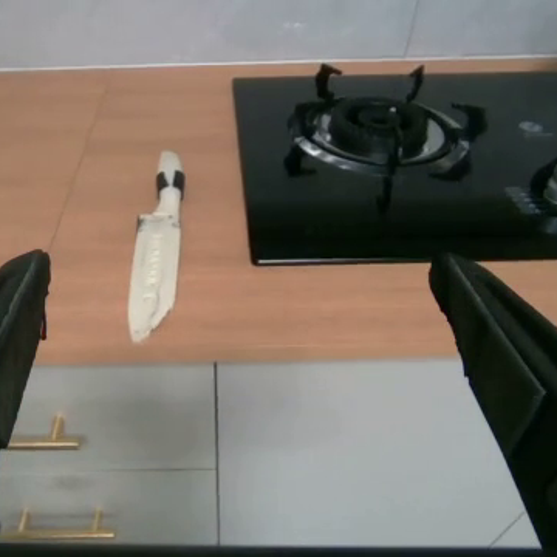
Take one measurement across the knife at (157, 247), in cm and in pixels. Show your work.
Physical span ≈ 4.3 cm
Endpoints: (135, 245), (178, 249)
Span in pixels = sqrt((178 - 135)^2 + (249 - 245)^2) = 43 px
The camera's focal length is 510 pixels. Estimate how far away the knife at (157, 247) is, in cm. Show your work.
Distance = focal length * physical span / span in pixels = 510 * 4.3 / 43 = 51.0 cm
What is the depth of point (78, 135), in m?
0.662
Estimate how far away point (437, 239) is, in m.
0.509
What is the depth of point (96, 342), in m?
0.427
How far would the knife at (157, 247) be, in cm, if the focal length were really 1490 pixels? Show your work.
Distance = focal length * physical span / span in pixels = 1490 * 4.3 / 43 = 149.0 cm
